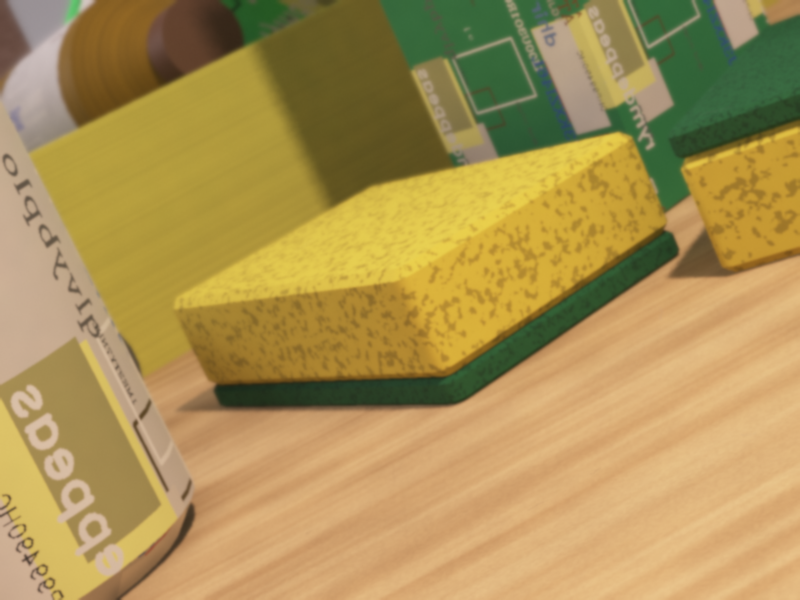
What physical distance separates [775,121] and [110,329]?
13.6 cm

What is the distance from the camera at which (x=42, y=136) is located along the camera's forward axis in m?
0.62

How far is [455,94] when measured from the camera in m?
0.44

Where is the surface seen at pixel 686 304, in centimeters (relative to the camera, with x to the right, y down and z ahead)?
(5.7, 0.1, 33.6)

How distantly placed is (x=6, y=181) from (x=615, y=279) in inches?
5.11

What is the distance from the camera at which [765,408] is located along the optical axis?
0.869 feet

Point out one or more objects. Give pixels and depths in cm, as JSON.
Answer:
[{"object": "sponge", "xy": [430, 281], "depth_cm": 33.6}]

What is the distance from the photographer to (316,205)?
54.8cm

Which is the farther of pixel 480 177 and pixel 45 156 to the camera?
pixel 45 156

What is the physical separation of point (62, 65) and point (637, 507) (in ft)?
1.29

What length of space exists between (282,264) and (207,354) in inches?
1.36

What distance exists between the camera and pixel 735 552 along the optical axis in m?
0.22

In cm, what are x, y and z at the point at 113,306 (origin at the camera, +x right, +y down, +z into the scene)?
(-8.6, 0.2, 50.8)

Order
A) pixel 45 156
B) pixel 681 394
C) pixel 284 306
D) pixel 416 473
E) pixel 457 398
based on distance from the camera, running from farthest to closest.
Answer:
pixel 45 156 > pixel 284 306 > pixel 457 398 > pixel 416 473 > pixel 681 394

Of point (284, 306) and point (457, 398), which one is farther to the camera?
point (284, 306)

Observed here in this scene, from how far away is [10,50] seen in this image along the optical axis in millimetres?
5653

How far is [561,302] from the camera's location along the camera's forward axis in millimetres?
355

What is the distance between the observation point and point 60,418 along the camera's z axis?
1.016 ft
